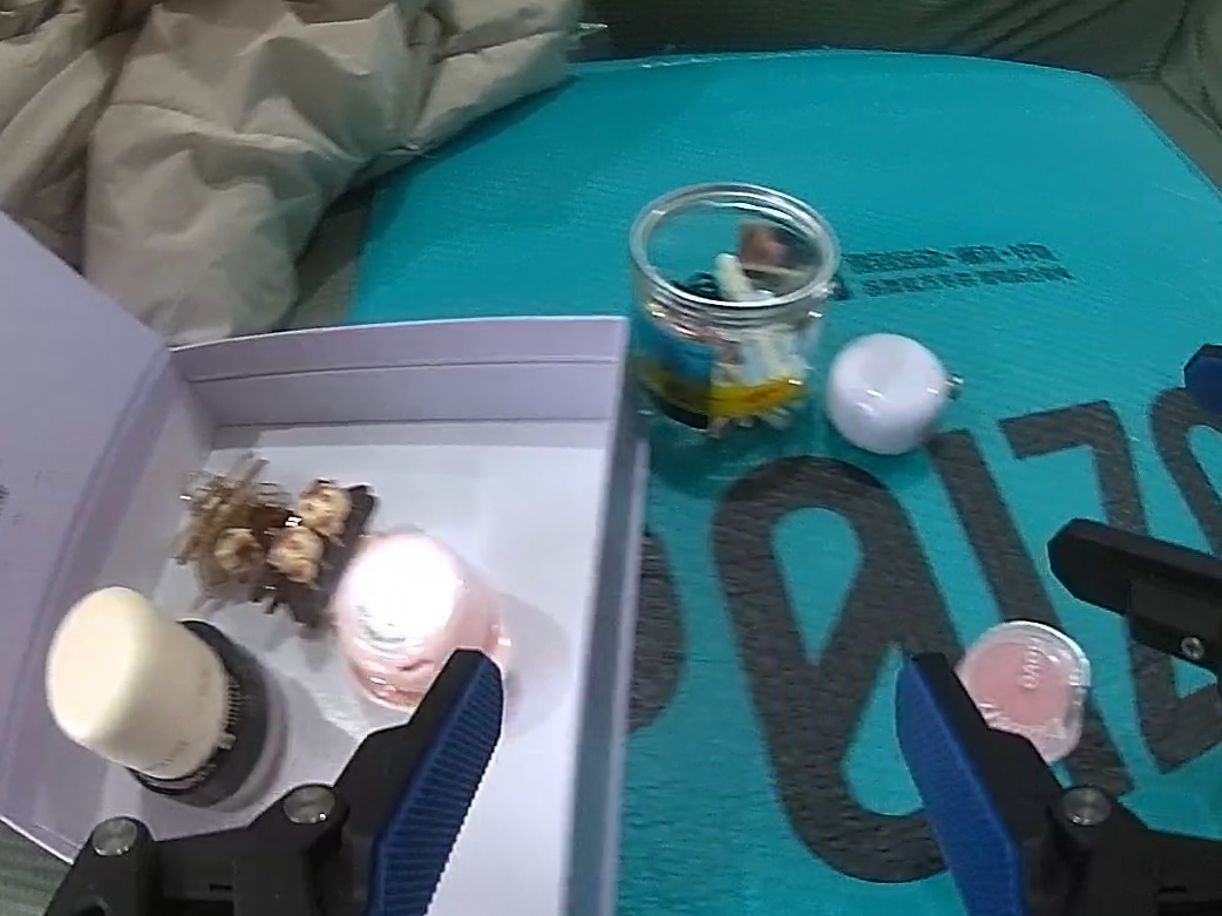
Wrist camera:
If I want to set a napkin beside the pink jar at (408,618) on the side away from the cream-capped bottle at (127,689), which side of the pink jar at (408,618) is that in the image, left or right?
Right
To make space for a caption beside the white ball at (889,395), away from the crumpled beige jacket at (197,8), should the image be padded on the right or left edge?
Right
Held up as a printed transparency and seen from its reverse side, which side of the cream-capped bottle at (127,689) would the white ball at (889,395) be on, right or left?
Left
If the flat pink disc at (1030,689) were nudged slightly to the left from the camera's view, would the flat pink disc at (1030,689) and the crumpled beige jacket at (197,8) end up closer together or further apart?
Closer together
